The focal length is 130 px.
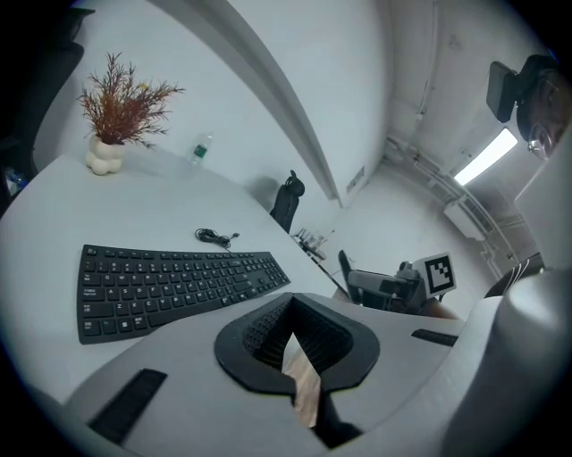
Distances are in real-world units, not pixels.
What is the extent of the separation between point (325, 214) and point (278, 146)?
7.210 ft

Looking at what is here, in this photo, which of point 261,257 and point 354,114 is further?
point 354,114

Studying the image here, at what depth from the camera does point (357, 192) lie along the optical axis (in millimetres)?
2971

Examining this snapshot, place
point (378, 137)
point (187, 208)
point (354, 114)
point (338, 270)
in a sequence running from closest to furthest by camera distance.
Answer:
point (187, 208) → point (354, 114) → point (378, 137) → point (338, 270)

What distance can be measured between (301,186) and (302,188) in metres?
0.033

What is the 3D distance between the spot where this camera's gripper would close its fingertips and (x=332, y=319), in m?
0.048

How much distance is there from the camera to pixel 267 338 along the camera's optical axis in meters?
0.070

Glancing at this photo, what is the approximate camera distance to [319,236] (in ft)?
9.550

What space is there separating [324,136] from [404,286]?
127.5cm

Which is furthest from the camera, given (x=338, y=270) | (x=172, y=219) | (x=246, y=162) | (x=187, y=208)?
(x=338, y=270)

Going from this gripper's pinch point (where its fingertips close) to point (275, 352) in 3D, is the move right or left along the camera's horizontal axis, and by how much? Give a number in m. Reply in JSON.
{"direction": "left", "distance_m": 0.018}

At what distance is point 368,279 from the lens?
194 mm

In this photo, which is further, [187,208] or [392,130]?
[392,130]

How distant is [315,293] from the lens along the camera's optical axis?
1.522 ft

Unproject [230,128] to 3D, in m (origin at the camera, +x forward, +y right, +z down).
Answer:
(0.679, -0.371, -0.624)

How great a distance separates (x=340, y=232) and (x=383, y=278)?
3058 mm

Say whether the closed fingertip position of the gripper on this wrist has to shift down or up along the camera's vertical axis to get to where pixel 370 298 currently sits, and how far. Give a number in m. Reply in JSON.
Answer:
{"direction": "down", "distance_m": 0.068}

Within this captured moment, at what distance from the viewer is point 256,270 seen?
1.083ft

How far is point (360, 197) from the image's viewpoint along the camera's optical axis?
2.956m

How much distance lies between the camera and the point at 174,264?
0.579ft

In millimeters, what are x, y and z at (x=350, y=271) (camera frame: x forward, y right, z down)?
(216, 105, 75)

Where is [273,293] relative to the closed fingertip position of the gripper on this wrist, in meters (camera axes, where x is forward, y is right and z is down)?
(0.204, -0.051, 0.108)

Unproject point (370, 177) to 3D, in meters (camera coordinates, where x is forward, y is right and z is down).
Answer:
(2.890, 1.957, -1.258)

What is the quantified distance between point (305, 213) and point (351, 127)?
4.652 ft

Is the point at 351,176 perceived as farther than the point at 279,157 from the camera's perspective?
Yes

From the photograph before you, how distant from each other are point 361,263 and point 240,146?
3.063 m
